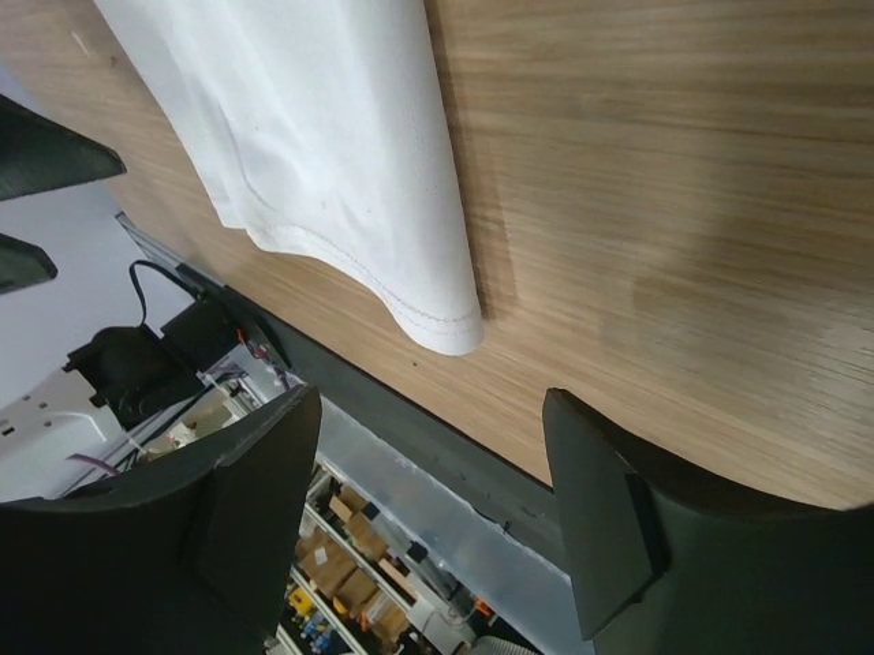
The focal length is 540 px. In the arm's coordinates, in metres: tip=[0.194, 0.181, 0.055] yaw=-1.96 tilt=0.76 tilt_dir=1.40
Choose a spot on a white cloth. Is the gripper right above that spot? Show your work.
White cloth: pixel (302, 105)
Spot straight below the gripper: (528, 294)
Error right in the picture: about -0.085 m
Error up in the picture: about 0.032 m
Picture right, in the arm's axes = (cos(yaw), sin(yaw)) = (cos(-1.96), sin(-1.96)) = (-0.379, -0.925)
Picture up, in the arm's axes = (-sin(yaw), cos(yaw)) = (0.925, -0.379)
Move = error right * picture right + error up * picture up = -0.085 * (-0.379, -0.925) + 0.032 * (0.925, -0.379) = (0.062, 0.066) m
New position = tip + move = (0.194, 0.181) + (0.062, 0.066) = (0.256, 0.247) m
Length of the move = sqrt(0.062^2 + 0.066^2) = 0.091 m
Lined up (within 0.02 m)? 0.091 >= 0.02, so no
